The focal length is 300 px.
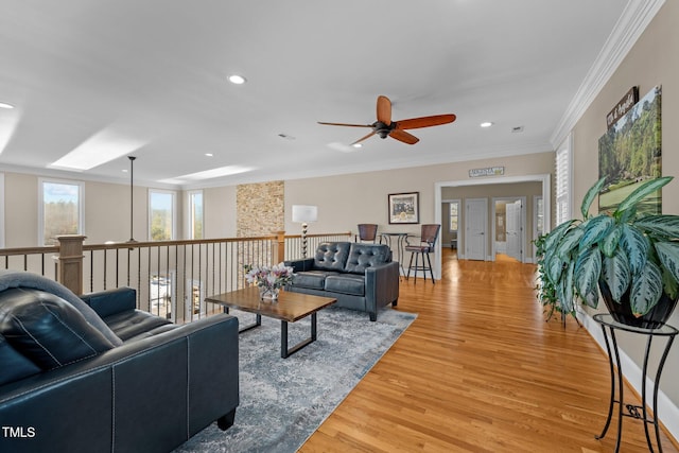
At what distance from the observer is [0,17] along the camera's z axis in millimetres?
2014

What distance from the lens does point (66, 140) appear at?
4793mm

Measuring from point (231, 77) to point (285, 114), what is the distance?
1.01 meters

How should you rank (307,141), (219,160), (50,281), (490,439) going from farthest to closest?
(219,160)
(307,141)
(490,439)
(50,281)

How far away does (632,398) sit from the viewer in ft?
6.59

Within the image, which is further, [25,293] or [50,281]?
[50,281]

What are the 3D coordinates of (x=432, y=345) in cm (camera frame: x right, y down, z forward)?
(89, 114, 284)

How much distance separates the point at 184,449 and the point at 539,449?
185 cm

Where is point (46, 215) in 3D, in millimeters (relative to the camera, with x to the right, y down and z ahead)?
(-6890, -249, 6945)

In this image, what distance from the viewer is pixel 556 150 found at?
16.4ft

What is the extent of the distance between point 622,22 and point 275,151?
4.89 metres

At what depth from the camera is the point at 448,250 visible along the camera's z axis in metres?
11.1

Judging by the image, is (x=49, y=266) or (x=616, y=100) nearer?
(x=616, y=100)

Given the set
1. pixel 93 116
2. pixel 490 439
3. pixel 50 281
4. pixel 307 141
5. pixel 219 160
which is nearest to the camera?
pixel 50 281

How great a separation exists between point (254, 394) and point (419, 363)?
1.34 metres

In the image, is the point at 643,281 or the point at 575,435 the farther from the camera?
the point at 575,435

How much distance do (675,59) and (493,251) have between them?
7895 mm

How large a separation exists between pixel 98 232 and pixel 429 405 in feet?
30.2

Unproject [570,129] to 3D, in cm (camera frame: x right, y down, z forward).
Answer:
(308, -129, 395)

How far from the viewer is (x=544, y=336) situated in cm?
304

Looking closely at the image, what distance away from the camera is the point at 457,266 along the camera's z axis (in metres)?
7.77

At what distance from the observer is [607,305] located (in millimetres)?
1479

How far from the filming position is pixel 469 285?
5434 millimetres
